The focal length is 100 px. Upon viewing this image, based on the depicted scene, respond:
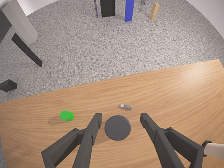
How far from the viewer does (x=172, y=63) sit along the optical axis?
4.341ft

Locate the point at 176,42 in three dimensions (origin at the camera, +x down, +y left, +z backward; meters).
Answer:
(-0.776, -1.212, -1.484)

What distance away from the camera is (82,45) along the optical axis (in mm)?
1497

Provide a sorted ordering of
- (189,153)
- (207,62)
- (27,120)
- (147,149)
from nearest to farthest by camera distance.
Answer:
1. (189,153)
2. (147,149)
3. (27,120)
4. (207,62)

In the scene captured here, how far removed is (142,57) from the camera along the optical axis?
4.502 ft

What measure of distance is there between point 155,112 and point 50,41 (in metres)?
2.13

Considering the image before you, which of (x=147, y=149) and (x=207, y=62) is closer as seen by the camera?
(x=147, y=149)

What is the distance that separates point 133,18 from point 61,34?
1.53 meters

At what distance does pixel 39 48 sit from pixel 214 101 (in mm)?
2589

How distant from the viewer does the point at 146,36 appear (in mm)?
1530

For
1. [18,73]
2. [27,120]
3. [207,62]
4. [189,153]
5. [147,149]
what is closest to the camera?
[189,153]

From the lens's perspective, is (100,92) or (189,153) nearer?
(189,153)

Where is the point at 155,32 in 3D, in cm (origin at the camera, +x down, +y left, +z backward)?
(-97.9, -83.0, -157.6)

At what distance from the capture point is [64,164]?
29.4cm

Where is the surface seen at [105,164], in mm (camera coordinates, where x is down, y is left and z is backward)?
(312, 29, -299)

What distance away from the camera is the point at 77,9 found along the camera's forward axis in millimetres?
2025

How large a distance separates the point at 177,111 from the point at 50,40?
2.26m

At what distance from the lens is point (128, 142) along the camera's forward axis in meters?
0.33

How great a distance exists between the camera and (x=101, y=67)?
1.34m

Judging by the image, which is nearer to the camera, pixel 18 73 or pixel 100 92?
pixel 100 92

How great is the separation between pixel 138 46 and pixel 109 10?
1053mm

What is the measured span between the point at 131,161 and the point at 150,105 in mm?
241

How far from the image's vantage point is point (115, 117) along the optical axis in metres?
0.26
